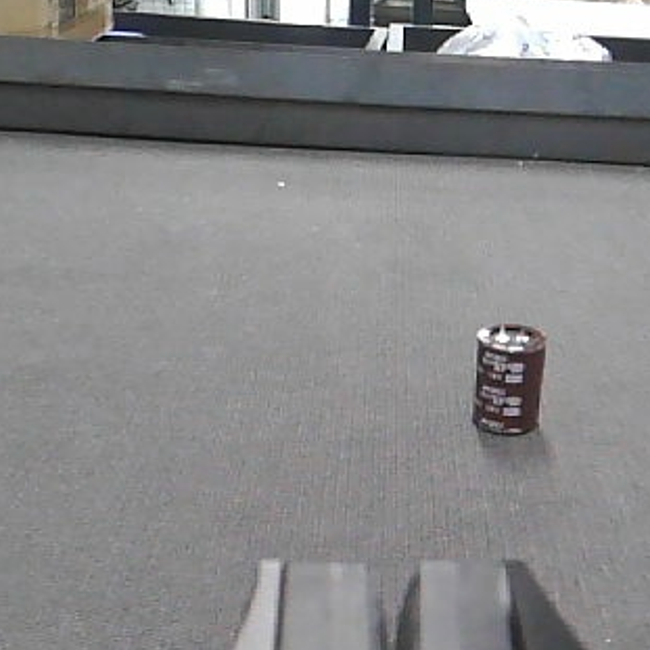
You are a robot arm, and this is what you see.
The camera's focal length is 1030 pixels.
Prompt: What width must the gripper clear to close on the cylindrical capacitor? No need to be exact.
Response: 1in

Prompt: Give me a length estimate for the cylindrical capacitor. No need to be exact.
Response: 2in

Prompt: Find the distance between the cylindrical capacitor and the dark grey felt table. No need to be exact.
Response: 9in

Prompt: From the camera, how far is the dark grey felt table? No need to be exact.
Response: 20in

